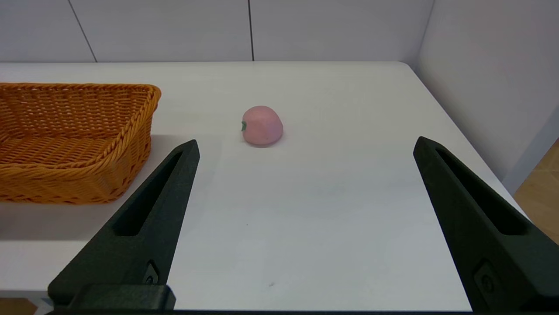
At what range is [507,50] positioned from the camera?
0.399 meters

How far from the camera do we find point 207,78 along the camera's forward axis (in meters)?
0.609

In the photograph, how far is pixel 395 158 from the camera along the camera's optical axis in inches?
16.06

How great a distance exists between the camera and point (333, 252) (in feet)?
0.991

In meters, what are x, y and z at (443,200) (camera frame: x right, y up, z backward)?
(0.069, -0.012, -0.099)

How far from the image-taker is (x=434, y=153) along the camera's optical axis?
0.342 ft

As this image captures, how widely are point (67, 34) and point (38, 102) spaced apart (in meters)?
0.330

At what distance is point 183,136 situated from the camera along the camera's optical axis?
45.9 centimetres

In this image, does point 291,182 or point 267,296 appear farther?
point 291,182

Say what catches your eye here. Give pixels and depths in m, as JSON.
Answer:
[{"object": "basket", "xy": [74, 139], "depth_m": 0.450}, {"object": "peach", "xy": [262, 124], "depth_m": 0.427}]

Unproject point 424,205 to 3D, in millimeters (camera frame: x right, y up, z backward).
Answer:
(213, -48, -342)

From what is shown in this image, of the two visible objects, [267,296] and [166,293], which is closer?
[166,293]

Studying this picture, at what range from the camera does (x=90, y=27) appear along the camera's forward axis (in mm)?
632

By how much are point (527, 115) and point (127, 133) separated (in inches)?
21.04

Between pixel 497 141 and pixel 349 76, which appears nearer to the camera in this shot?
pixel 497 141

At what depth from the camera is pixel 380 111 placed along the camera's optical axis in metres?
0.499

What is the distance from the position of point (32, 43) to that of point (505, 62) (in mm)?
981

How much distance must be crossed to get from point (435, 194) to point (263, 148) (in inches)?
13.18
